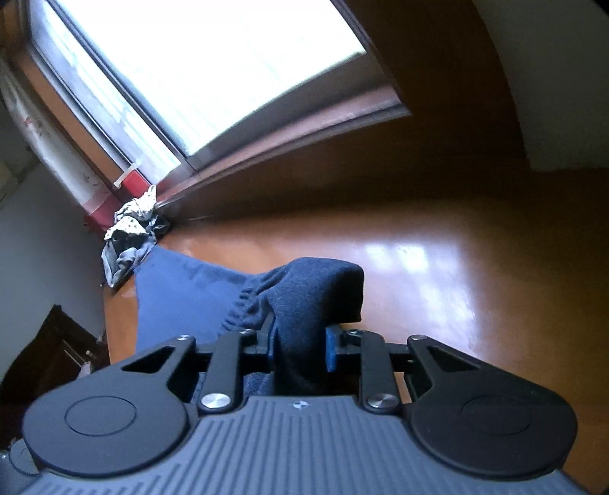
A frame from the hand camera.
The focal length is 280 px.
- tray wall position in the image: no tray wall visible
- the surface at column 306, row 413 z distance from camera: 5.4 cm
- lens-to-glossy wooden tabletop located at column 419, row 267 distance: 18.9 cm
